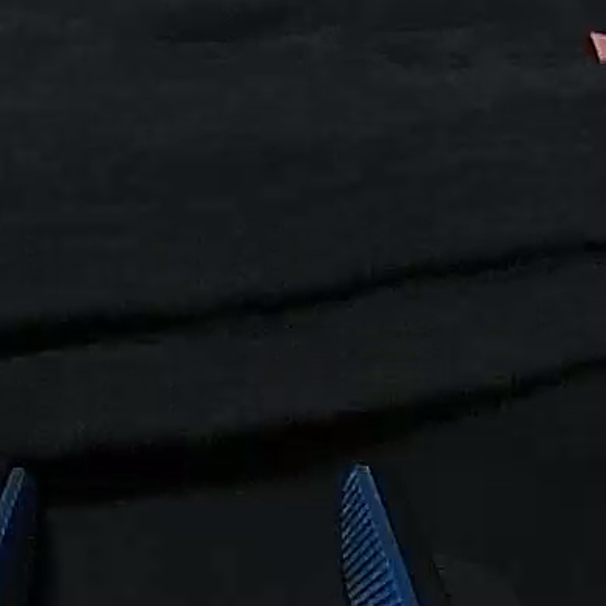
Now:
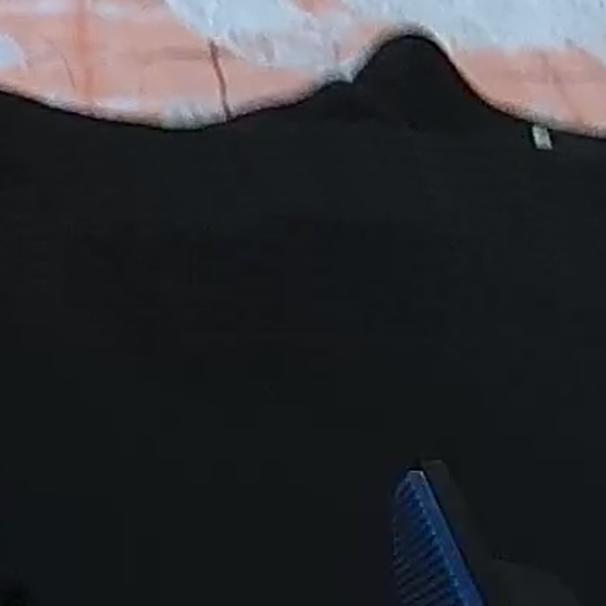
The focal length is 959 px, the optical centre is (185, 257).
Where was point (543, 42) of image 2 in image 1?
out of view
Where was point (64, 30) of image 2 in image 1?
out of view
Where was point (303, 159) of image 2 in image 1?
out of view
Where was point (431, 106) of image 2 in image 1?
out of view
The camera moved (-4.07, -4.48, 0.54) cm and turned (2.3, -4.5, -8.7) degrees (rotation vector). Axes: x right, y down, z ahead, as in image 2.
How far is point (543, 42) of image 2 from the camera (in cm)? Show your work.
Match in image 1: out of view, so can't triangulate
Estimated depth ~ 31.7 cm
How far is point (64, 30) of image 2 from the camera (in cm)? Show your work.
Match in image 1: out of view, so can't triangulate
Estimated depth ~ 29.3 cm
